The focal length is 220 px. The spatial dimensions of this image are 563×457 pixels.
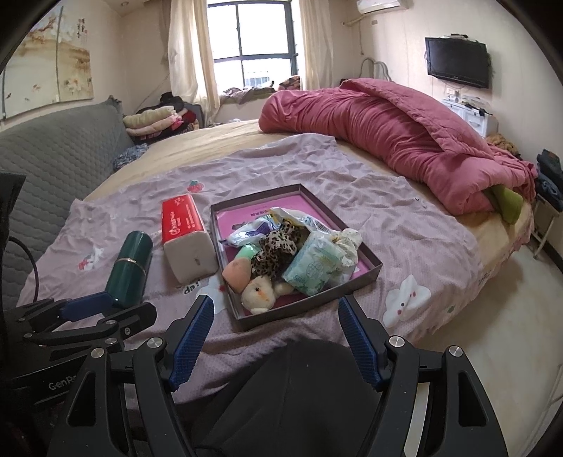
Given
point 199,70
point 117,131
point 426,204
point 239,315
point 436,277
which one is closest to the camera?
point 239,315

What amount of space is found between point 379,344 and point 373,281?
27.2cm

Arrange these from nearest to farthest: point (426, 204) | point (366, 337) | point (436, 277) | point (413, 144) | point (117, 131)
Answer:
point (366, 337) < point (436, 277) < point (426, 204) < point (413, 144) < point (117, 131)

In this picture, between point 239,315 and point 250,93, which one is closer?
point 239,315

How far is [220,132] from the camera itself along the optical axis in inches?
55.26

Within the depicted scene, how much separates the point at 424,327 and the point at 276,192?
44.2 cm

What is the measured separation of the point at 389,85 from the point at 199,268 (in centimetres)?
88.9

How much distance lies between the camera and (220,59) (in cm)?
251.8

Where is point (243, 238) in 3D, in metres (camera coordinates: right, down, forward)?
(-0.058, -0.004, 0.366)

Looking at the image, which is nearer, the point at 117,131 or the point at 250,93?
the point at 117,131

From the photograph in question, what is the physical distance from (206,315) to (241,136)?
4.330 feet

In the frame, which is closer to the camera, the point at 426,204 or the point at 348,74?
the point at 426,204

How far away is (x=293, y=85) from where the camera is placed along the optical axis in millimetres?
2568

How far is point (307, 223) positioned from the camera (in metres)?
0.308

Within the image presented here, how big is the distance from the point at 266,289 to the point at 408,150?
603 millimetres

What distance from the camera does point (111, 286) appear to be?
270 mm

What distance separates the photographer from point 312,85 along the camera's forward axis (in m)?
2.509

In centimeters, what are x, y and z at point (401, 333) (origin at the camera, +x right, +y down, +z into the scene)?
(20.0, 15.0, 28.6)

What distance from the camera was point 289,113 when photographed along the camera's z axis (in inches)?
41.73

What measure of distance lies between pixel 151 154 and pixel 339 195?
1.321 metres

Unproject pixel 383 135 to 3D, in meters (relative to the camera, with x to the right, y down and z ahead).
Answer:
(0.371, -0.369, 0.635)

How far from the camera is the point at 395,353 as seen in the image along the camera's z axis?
67mm

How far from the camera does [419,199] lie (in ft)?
1.557
